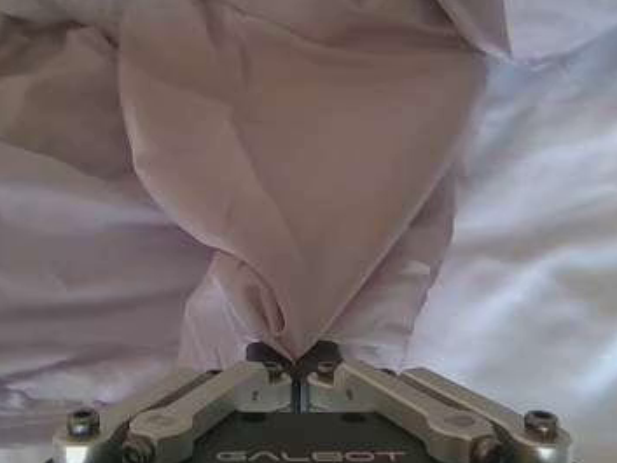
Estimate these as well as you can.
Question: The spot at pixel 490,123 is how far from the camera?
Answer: Along the camera's viewing axis, the spot at pixel 490,123 is 41.3 centimetres out.

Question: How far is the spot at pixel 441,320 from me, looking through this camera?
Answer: From the viewpoint of this photo, the spot at pixel 441,320 is 36.2 centimetres away.

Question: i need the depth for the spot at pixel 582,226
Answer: The spot at pixel 582,226 has a depth from the camera of 36.2 centimetres.

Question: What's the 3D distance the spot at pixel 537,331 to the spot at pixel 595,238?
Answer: The vector from the spot at pixel 537,331 to the spot at pixel 595,238 has a length of 5.7 centimetres.

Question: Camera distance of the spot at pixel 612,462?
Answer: The spot at pixel 612,462 is at a depth of 30.3 centimetres.

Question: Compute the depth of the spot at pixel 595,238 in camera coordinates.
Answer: The camera is separated from the spot at pixel 595,238 by 35.6 centimetres.

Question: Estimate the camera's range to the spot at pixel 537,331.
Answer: The spot at pixel 537,331 sits 34.3 centimetres from the camera.

